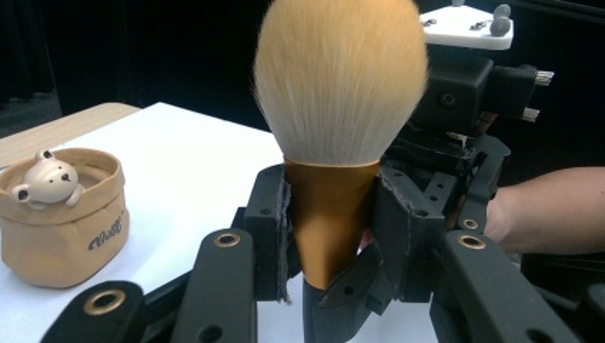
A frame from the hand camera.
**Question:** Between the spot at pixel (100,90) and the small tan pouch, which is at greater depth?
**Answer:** The spot at pixel (100,90).

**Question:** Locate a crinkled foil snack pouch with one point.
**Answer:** No crinkled foil snack pouch in view.

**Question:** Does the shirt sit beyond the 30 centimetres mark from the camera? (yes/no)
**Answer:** Not found.

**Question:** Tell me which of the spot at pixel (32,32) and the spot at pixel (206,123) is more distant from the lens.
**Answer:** The spot at pixel (32,32).

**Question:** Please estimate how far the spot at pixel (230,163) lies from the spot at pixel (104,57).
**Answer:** 97.6 centimetres.

